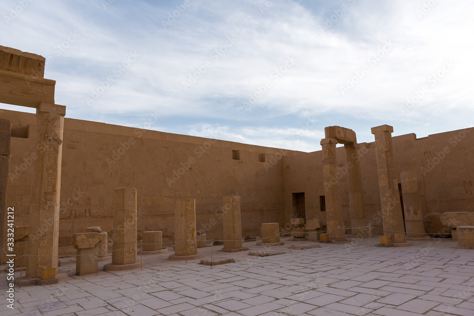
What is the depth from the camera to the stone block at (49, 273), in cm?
650.8
